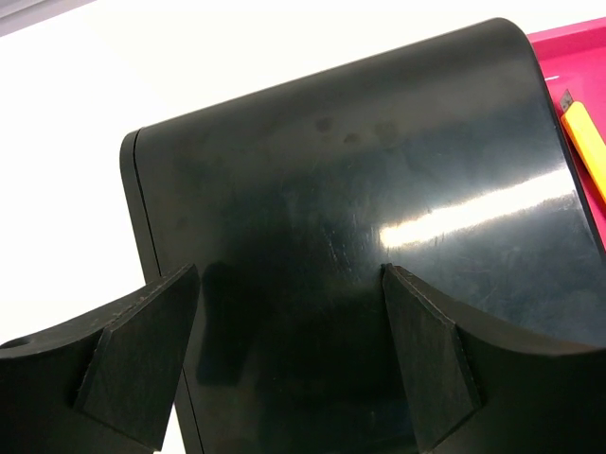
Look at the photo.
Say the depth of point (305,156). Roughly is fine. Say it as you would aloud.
sixteen centimetres

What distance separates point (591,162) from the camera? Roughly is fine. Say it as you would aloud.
twenty centimetres

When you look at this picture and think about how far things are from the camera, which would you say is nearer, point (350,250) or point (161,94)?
point (350,250)

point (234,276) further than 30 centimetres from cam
no

